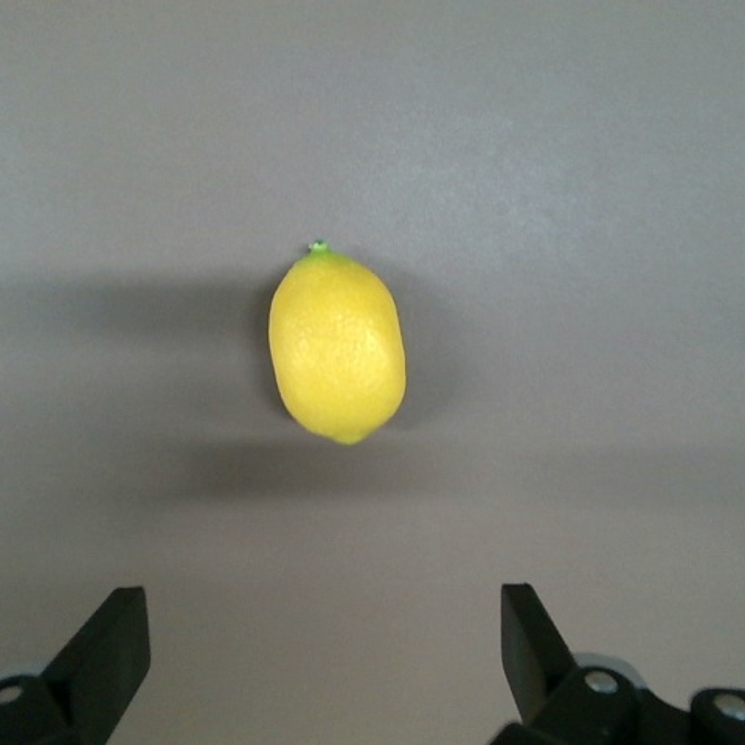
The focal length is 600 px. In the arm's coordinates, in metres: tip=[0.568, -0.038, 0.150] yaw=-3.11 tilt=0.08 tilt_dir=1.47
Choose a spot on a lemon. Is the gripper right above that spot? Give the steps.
Lemon: pixel (336, 337)
Where the gripper would land: (344, 432)
Error right in the picture: about 0.000 m
Error up in the picture: about 0.057 m
Picture right, in the arm's axes = (cos(yaw), sin(yaw)) = (cos(-3.11), sin(-3.11)) = (-1.000, -0.032)
Picture up, in the arm's axes = (-sin(yaw), cos(yaw)) = (0.032, -1.000)
Move = error right * picture right + error up * picture up = 0.000 * (-1.000, -0.032) + 0.057 * (0.032, -1.000) = (0.002, -0.057) m
Target = tip + move = (0.568, -0.038) + (0.002, -0.057) = (0.570, -0.095) m
Length of the move = sqrt(0.002^2 + (-0.057)^2) = 0.057 m
Lined up (within 0.02 m)? 0.057 >= 0.02, so no
